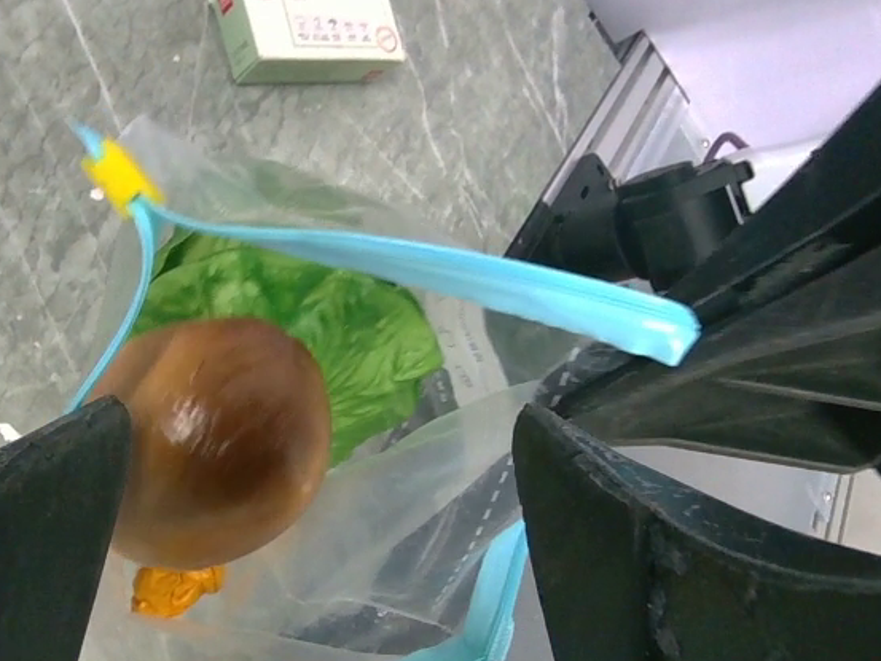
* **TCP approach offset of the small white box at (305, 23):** 314 mm
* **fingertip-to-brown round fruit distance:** 32 mm
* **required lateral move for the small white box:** left
